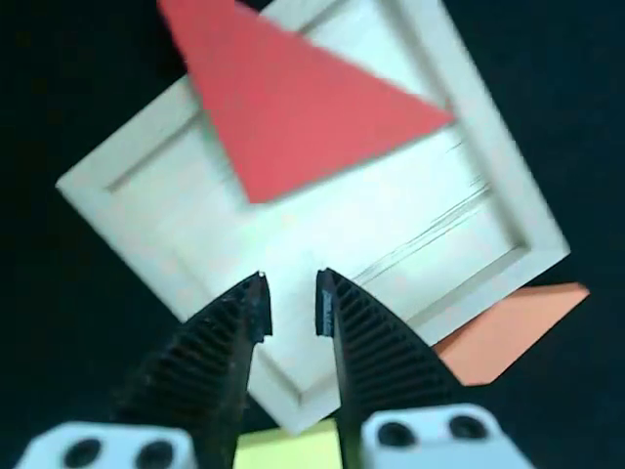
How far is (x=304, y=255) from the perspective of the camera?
6.25 inches

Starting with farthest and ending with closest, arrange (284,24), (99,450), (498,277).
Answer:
(498,277), (284,24), (99,450)

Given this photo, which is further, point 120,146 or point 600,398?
point 600,398

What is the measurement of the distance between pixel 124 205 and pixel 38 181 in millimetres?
28

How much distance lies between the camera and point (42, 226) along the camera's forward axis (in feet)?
0.480

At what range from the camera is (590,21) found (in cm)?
14.7

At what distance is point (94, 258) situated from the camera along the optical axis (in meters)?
0.151

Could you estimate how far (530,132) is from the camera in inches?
6.16

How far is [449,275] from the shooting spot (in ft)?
0.547

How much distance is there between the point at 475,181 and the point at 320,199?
5.5 centimetres

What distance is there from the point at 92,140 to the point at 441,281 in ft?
0.429

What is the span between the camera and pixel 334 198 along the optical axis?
154 mm

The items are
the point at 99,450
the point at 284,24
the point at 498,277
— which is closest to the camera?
the point at 99,450

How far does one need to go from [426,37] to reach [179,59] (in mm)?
77

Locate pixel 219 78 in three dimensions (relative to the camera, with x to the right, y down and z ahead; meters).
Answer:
(-0.026, -0.045, 0.134)

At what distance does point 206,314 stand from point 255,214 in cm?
5.1

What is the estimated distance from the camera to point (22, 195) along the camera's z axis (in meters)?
0.143

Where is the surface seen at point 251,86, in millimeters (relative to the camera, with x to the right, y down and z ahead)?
(-17, -43, 136)

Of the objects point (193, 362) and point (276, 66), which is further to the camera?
point (276, 66)

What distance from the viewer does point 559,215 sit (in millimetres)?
166

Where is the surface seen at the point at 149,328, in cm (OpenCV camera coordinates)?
(-5.6, 3.6, 16.0)

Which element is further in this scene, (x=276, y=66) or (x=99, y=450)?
(x=276, y=66)

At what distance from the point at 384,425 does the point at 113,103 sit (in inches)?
4.76
